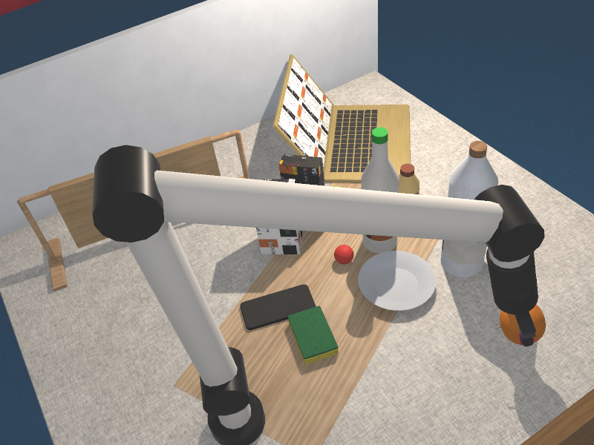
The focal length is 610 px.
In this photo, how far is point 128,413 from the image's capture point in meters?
1.114

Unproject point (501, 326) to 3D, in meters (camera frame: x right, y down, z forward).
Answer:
(0.352, 0.180, 1.043)

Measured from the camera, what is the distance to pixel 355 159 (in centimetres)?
153.9

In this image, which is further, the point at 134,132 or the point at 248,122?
the point at 248,122

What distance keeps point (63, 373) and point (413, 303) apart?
702mm

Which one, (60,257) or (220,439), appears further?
(60,257)

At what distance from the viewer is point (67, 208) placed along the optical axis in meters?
1.296

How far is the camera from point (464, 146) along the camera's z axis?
155.4 centimetres

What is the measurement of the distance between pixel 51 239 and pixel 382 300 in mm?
795

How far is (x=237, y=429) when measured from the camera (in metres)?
1.033

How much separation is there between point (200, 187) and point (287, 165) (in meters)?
0.601

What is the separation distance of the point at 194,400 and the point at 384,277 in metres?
0.459

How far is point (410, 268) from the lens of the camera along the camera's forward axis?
1.280 meters

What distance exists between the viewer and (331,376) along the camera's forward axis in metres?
1.126

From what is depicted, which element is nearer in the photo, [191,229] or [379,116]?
[191,229]

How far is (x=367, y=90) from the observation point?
1.774m

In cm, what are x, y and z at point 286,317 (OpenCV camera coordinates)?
(-2.0, 19.1, 122.2)
